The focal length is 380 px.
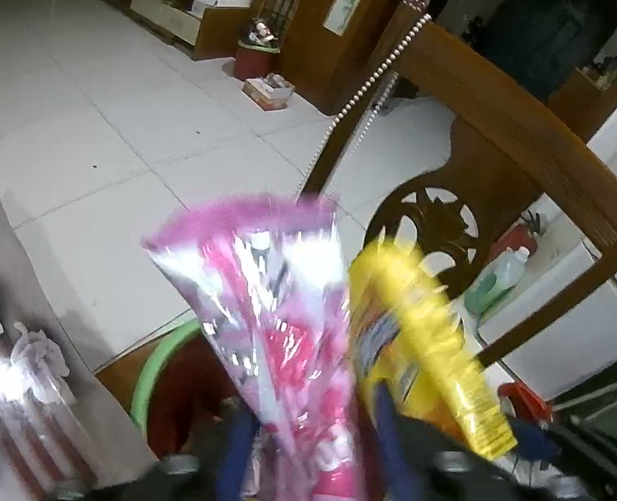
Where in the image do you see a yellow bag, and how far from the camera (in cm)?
[422, 339], 16.9 cm

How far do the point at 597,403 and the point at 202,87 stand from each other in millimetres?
2327

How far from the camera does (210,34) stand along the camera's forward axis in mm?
2095

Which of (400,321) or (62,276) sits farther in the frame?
(62,276)

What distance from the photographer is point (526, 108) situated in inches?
14.78

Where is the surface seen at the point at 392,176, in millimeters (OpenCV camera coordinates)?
(444, -401, 2002)

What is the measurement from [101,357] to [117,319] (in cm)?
12.5

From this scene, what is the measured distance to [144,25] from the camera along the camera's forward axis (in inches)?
90.77

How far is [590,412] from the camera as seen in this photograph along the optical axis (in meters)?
0.927

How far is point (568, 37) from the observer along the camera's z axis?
2560mm

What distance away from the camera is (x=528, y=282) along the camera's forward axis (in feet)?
4.227

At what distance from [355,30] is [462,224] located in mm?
1812

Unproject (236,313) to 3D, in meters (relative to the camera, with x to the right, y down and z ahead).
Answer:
(-0.021, 0.018, 0.108)

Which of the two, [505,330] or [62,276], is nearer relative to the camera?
[62,276]

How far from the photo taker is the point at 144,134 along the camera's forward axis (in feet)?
5.021

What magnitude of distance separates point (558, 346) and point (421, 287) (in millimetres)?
1373

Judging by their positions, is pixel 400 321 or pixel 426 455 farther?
pixel 400 321

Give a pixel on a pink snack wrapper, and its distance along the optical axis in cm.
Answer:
(272,339), 11.0 cm

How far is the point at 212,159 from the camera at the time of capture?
61.81 inches
